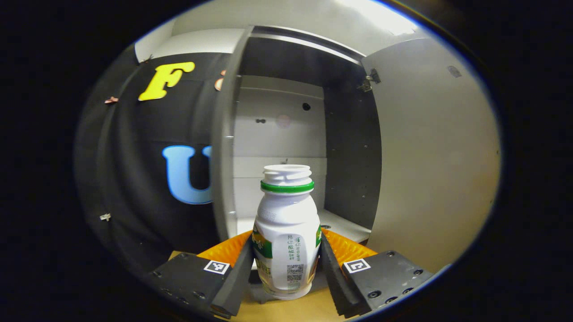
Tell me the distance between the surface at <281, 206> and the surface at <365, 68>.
0.495 m
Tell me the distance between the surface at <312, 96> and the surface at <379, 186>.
0.487 m
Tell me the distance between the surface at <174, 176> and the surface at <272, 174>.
0.630 m
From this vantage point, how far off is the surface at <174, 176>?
0.495 m
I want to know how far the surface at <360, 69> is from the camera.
0.325 m
